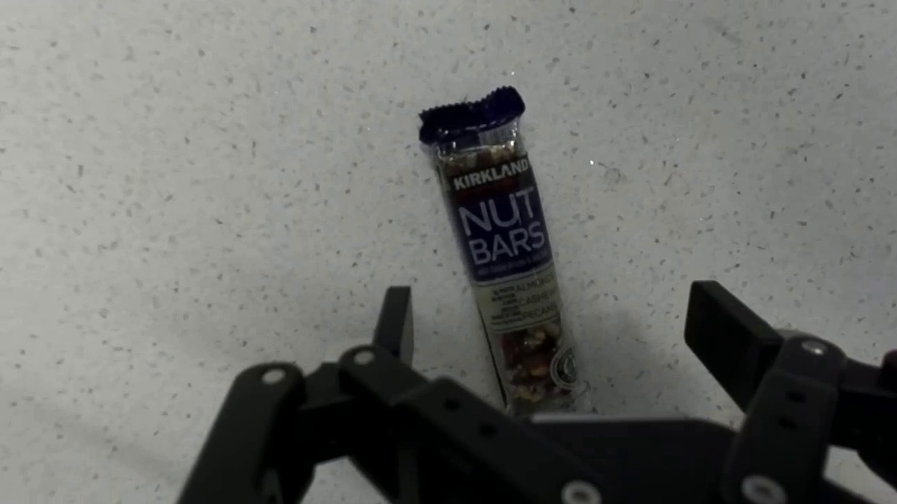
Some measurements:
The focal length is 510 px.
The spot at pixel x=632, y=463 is 14 cm above the work surface.
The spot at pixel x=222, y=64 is 0 cm above the work surface.
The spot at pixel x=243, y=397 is 12 cm above the work surface.
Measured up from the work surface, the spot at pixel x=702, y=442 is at 14 cm.
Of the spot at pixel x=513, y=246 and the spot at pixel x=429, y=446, the spot at pixel x=429, y=446 is higher.
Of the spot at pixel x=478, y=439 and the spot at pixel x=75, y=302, the spot at pixel x=75, y=302 is lower.
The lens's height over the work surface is 22 cm.
